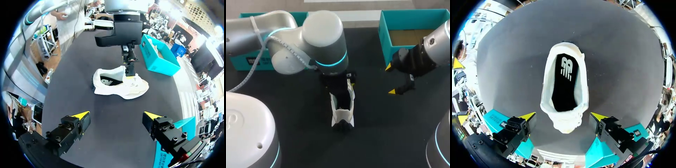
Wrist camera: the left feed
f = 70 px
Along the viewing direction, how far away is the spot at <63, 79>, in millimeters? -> 340 mm
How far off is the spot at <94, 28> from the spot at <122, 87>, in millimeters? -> 1544 mm
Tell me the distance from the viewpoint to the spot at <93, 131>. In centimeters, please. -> 26.7 cm
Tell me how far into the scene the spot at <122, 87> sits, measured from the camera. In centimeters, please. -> 29.3 cm
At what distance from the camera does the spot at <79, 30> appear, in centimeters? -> 68.7 cm
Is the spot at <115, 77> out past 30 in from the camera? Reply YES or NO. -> NO
